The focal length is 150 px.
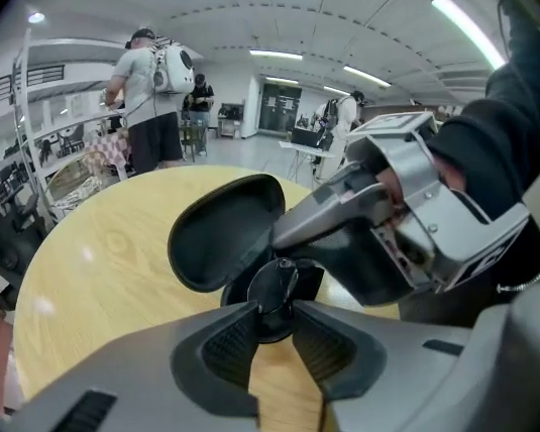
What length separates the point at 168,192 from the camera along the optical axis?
0.914 ft

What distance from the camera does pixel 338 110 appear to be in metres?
1.947

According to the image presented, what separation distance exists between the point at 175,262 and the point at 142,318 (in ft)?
0.225

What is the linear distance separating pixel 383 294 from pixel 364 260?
34 mm

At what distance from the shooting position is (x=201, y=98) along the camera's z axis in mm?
2410

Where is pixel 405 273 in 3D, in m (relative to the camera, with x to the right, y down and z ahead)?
(0.103, 0.042, 0.088)

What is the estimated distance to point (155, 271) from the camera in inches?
5.64

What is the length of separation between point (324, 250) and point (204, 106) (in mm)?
3523

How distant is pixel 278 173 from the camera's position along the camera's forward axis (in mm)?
2753

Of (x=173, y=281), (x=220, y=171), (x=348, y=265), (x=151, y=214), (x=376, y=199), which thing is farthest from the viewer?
(x=220, y=171)

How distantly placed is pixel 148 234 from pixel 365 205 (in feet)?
0.843

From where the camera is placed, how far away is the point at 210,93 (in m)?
2.435

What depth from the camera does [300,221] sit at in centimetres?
12.2

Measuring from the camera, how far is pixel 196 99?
7.887 feet

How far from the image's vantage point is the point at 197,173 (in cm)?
37.3

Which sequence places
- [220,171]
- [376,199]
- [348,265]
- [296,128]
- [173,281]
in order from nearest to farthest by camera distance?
1. [376,199]
2. [348,265]
3. [173,281]
4. [220,171]
5. [296,128]

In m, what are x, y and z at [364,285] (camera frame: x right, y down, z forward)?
(0.082, 0.059, 0.111)

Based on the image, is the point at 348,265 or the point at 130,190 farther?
the point at 130,190

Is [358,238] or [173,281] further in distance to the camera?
[173,281]

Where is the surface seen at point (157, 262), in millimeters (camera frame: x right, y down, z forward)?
(-134, 54, 152)

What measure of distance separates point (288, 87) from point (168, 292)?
6846mm

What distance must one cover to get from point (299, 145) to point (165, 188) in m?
1.375
